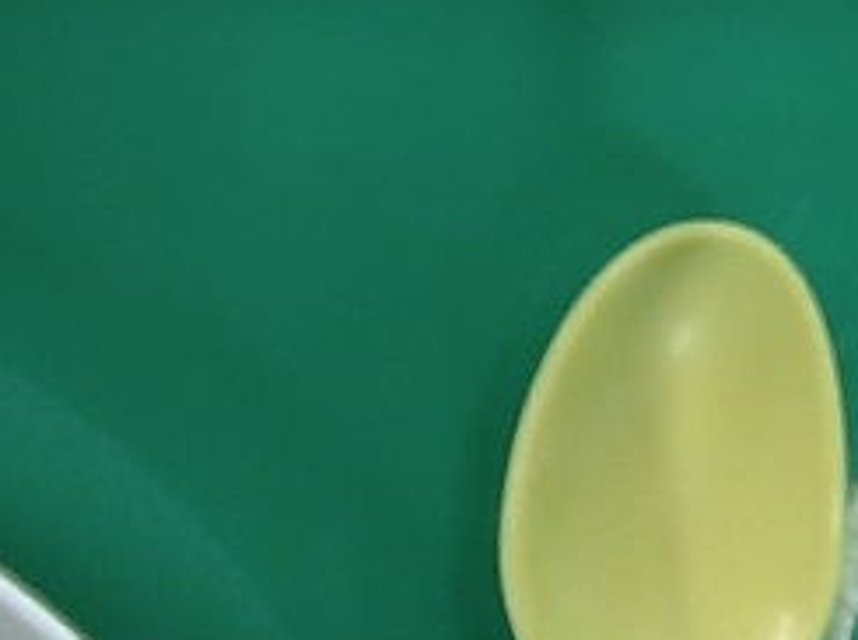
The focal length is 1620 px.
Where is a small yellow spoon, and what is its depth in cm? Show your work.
Position in the image: (677, 459)
Edges: (509, 606), (831, 606)
Span in pixels = 831 − 509 = 322 px
True span ≈ 2.9 cm
Depth = focal length × true span ÷ span in pixels = 1620 × 2.9 ÷ 322 = 14.6 cm
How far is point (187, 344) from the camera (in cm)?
15.7
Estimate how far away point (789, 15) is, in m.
0.159
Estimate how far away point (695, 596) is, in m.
0.145
